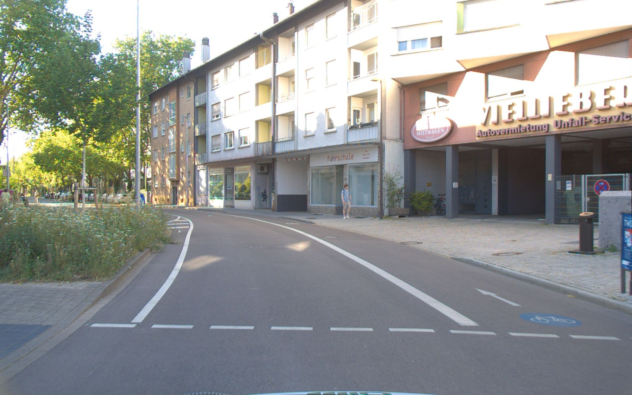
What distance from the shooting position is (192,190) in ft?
178

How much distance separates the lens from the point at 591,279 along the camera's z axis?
10.2 meters

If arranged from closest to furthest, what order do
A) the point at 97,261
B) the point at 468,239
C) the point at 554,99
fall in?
the point at 97,261 < the point at 468,239 < the point at 554,99

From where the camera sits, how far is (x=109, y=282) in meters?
8.61

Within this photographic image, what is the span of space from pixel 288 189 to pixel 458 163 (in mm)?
15842

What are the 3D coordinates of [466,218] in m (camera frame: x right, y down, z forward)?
(6.99, 1.12, 25.51)

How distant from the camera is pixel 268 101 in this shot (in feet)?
132

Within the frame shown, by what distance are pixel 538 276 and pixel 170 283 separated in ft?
23.8

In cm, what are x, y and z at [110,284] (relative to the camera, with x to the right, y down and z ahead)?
(-339, 138, 856)

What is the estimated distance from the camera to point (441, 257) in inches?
576

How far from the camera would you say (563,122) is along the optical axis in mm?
21374

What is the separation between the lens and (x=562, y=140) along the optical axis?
25.3 metres

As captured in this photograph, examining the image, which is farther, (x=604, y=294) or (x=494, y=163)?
(x=494, y=163)

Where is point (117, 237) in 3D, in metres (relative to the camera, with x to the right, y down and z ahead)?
(-4.56, 0.91, 11.89)

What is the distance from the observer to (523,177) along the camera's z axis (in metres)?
29.7

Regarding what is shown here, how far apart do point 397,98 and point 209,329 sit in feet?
80.6

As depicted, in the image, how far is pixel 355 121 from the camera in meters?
31.8

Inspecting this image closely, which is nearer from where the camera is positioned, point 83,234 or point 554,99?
point 83,234

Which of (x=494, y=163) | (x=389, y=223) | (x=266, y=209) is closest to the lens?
(x=389, y=223)

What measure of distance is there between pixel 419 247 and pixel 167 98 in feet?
165

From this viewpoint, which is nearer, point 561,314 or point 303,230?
point 561,314

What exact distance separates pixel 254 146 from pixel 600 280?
34186 millimetres

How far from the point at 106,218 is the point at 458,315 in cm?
904
